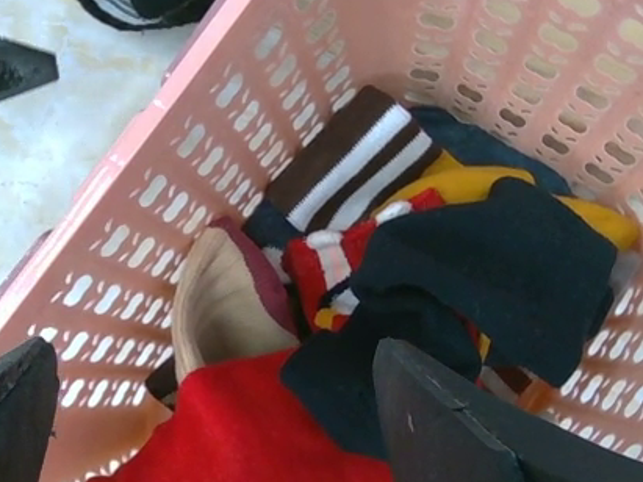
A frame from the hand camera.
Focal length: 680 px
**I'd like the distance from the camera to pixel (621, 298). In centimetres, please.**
31.8 centimetres

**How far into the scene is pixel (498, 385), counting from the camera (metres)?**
0.333 metres

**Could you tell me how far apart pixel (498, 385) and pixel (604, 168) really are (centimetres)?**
11.0 centimetres

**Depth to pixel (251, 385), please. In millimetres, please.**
255 millimetres

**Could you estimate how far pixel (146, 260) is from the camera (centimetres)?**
26.0 centimetres

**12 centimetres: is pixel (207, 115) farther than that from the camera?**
yep

